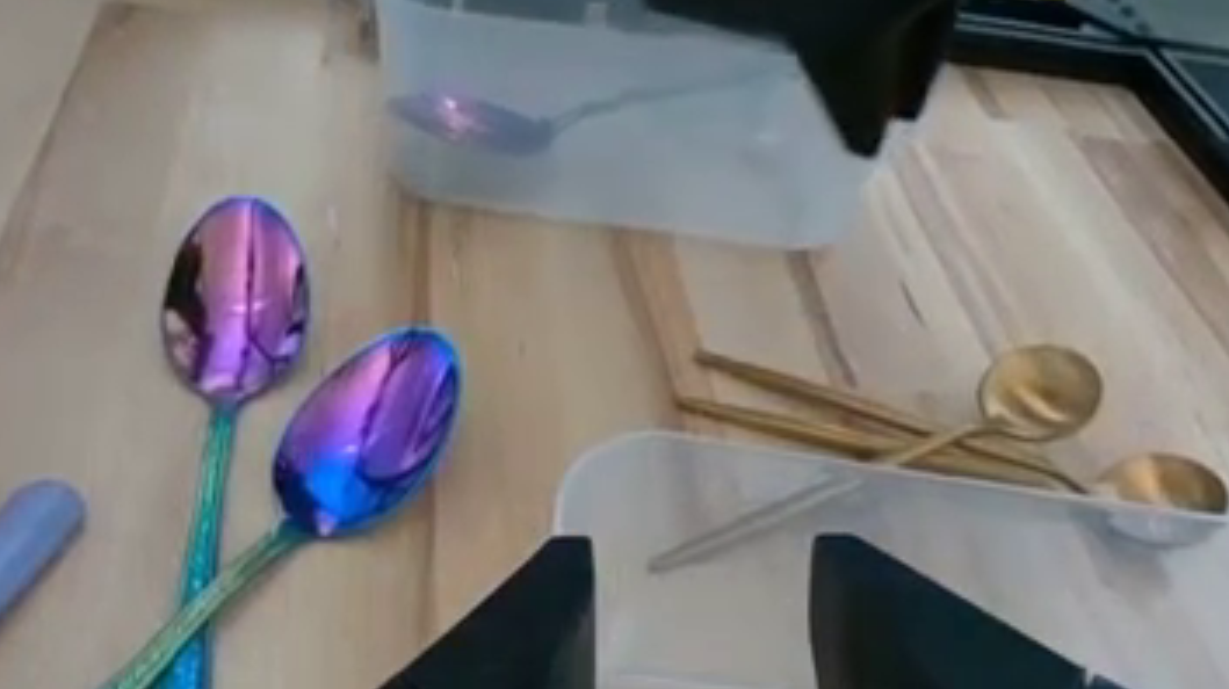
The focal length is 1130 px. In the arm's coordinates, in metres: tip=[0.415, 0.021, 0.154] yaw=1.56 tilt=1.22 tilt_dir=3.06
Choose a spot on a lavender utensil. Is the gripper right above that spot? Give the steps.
Lavender utensil: at (377, 415)
Where the gripper would land: below the picture
Error right in the picture ~ -0.050 m
Error up in the picture ~ 0.153 m
Picture right, in the arm's axes = (cos(yaw), sin(yaw)) = (cos(1.56), sin(1.56)) = (0.011, 1.000)
Picture up, in the arm's axes = (-sin(yaw), cos(yaw)) = (-1.000, 0.011)
Move = error right * picture right + error up * picture up = -0.050 * (0.011, 1.000) + 0.153 * (-1.000, 0.011) = (-0.154, -0.048) m
Goal = tip + move = (0.415, 0.021) + (-0.154, -0.048) = (0.261, -0.027) m
Distance to move = sqrt((-0.154)**2 + (-0.048)**2) = 0.161 m
Lined up (within 0.02 m)? 0.161 >= 0.02, so no
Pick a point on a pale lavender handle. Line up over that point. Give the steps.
Pale lavender handle: at (36, 520)
Where the gripper would land: below the picture
Error right in the picture ~ -0.128 m
Error up in the picture ~ 0.120 m
Picture right, in the arm's axes = (cos(yaw), sin(yaw)) = (cos(1.56), sin(1.56)) = (0.011, 1.000)
Picture up, in the arm's axes = (-sin(yaw), cos(yaw)) = (-1.000, 0.011)
Move = error right * picture right + error up * picture up = -0.128 * (0.011, 1.000) + 0.120 * (-1.000, 0.011) = (-0.121, -0.127) m
Goal = tip + move = (0.415, 0.021) + (-0.121, -0.127) = (0.294, -0.106) m
Distance to move = sqrt((-0.121)**2 + (-0.127)**2) = 0.175 m
Lined up before moving (within 0.02 m)? 0.175 >= 0.02, so no
